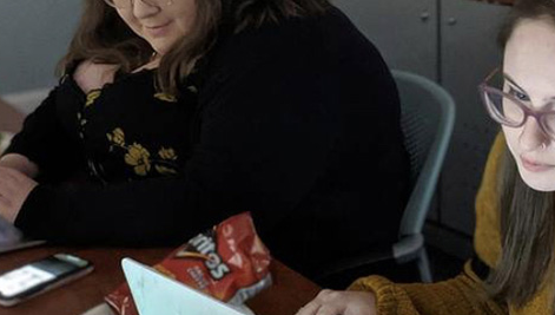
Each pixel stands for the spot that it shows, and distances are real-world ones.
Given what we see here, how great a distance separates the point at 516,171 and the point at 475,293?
0.62 feet

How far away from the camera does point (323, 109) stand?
1.58 metres

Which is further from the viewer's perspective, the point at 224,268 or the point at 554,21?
the point at 224,268

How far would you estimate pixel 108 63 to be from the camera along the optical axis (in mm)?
1852

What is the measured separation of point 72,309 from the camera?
1.34 meters

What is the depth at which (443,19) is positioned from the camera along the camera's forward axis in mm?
2942

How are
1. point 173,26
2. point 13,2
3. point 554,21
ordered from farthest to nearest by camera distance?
point 13,2 > point 173,26 > point 554,21

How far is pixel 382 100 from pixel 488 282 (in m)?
0.40

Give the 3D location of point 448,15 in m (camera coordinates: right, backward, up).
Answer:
(0.46, -2.92, 0.38)

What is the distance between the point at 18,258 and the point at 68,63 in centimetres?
51

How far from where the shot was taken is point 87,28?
74.3 inches

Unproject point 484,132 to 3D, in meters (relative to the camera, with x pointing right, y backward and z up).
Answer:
(0.55, -2.85, 0.07)

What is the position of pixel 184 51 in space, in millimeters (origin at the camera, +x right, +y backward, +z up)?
(-137, -1611, 157)

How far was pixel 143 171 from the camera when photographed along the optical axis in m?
1.72

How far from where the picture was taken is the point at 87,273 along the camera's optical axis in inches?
56.7

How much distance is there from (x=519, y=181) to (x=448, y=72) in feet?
5.55

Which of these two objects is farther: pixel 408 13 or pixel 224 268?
pixel 408 13

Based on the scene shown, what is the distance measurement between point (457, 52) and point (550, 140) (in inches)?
72.8

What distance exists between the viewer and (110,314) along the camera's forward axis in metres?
1.31

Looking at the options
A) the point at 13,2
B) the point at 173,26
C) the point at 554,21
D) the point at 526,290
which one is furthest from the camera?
the point at 13,2

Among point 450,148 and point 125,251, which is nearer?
point 125,251

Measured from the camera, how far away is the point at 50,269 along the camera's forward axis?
1441 mm

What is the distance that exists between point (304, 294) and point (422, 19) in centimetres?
179
